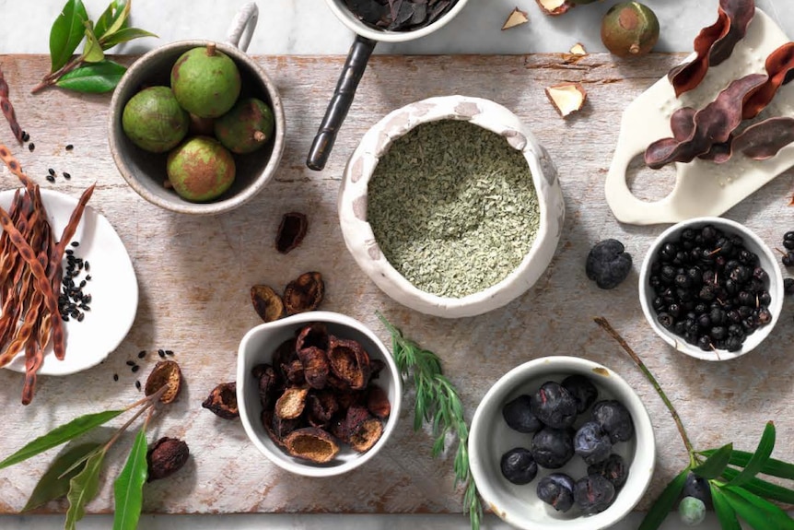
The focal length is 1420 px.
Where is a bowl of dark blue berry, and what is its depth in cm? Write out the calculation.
Position in the image: (711, 288)
Edges: (656, 240), (766, 335)
Size in pixels = √((766 - 656)² + (335 - 240)²) = 145 px
True size ≈ 6.7 cm
Depth = focal length × true size / size in pixels = 1420 × 6.7 / 145 = 65.6 cm
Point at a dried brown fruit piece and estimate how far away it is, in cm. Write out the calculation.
Position in the image: (311, 444)
Edges: (284, 439), (338, 451)
Size in pixels = √((338 - 284)² + (451 - 439)²) = 55 px
True size ≈ 2.5 cm
Depth = focal length × true size / size in pixels = 1420 × 2.5 / 55 = 64.5 cm
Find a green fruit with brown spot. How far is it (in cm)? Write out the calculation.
Position in the image: (205, 81)
Edges: (191, 50), (221, 114)
Size in pixels = √((221 - 191)² + (114 - 50)²) = 71 px
True size ≈ 3.1 cm
Depth = focal length × true size / size in pixels = 1420 × 3.1 / 71 = 62.0 cm
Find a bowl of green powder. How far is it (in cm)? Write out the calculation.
Position in the image: (450, 206)
Edges: (356, 149), (548, 264)
Size in pixels = √((548 - 356)² + (264 - 149)²) = 224 px
True size ≈ 10.0 cm
Depth = focal length × true size / size in pixels = 1420 × 10.0 / 224 = 63.4 cm
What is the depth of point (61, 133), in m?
0.683
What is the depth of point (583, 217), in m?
0.674
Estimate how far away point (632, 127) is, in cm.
67.1
